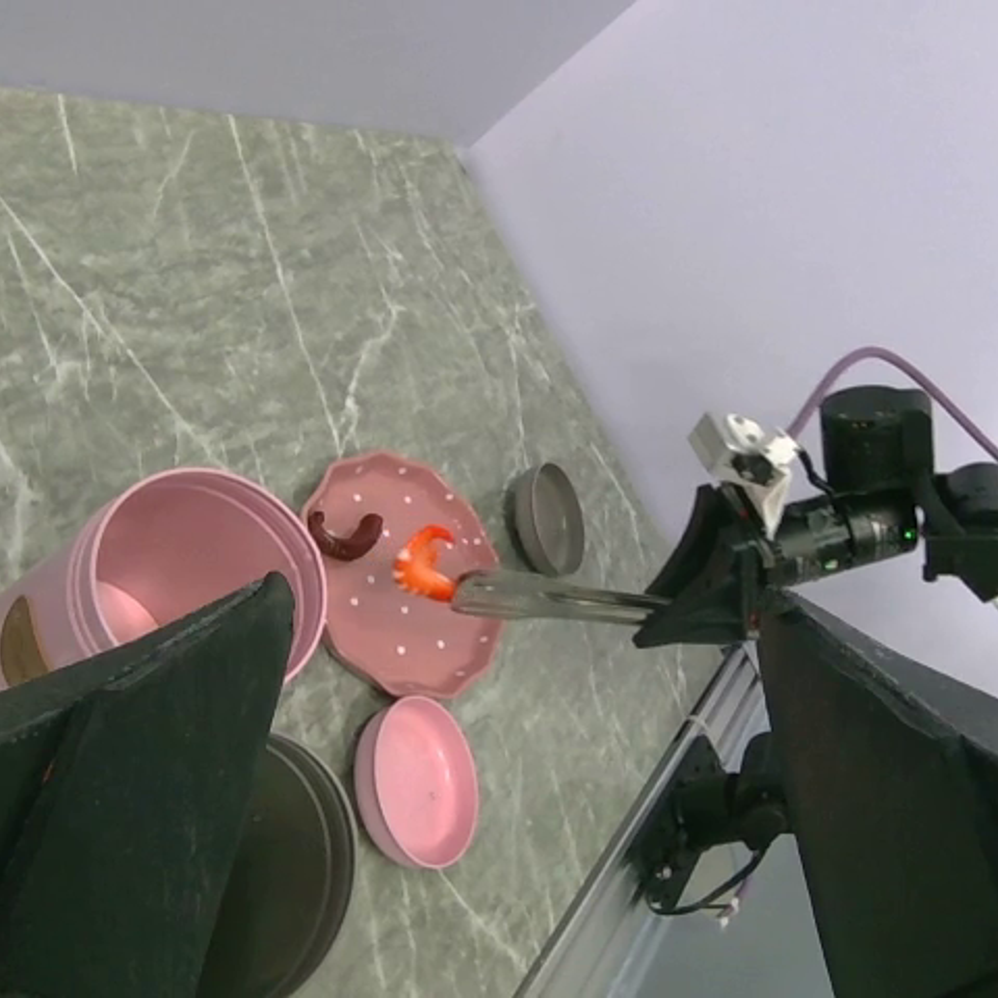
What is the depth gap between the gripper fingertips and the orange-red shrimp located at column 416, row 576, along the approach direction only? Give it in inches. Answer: 8
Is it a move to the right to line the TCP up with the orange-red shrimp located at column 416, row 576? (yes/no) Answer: No
